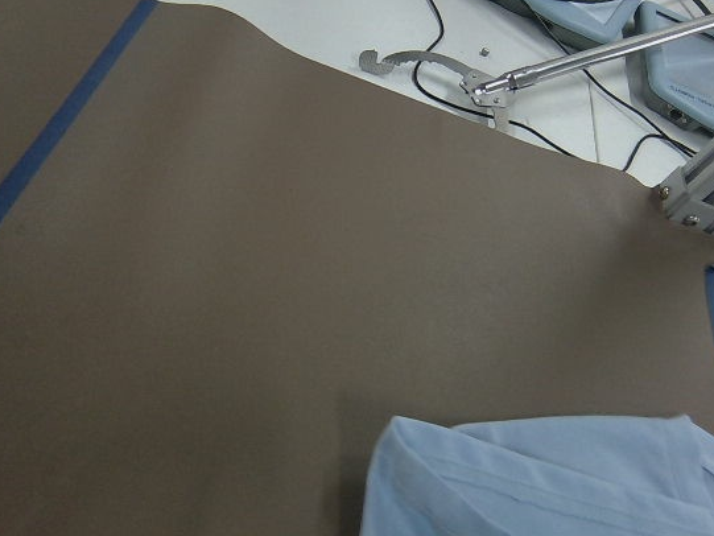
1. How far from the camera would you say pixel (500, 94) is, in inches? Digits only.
23.9
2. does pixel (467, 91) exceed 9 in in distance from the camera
yes
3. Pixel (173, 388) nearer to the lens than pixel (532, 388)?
yes
